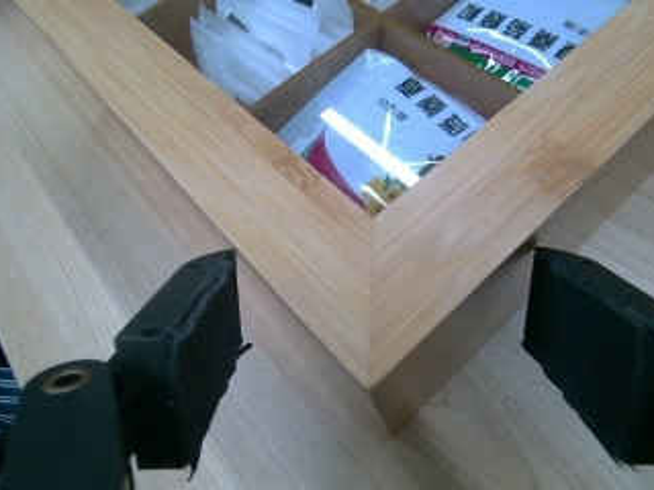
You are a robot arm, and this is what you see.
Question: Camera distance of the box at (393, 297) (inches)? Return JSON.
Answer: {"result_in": 3.1}

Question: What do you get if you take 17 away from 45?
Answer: It's 28.

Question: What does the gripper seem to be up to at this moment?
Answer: It seems to be positioned around a corner of the wooden organiser, perhaps to grip or move it.

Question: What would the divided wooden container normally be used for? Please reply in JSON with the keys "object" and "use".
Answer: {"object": "divided wooden container", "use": "storing and sorting small items in separate compartments"}

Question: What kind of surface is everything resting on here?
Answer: Everything is resting on a light-coloured surface with a wood grain.

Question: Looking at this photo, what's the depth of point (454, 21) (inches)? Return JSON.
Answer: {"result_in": 5.6}

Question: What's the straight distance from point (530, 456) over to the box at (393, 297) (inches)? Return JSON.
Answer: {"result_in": 3.8}

